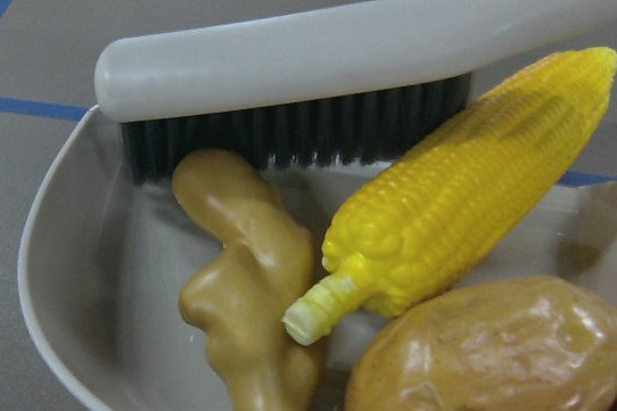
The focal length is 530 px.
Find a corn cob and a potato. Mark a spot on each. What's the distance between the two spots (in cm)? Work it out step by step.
Corn cob: at (408, 235), depth ≈ 17.4 cm
Potato: at (494, 376), depth ≈ 14.8 cm
Gap across the image ≈ 4.3 cm
Depth gap = 17.4 - 14.8 = 2.6 cm
Distance = √(gap across the image² + depth gap²) = √(4.3² + 2.6²) = 5.0 cm
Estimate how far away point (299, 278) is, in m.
0.18
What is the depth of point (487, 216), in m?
0.18
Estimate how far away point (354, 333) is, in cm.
21.1
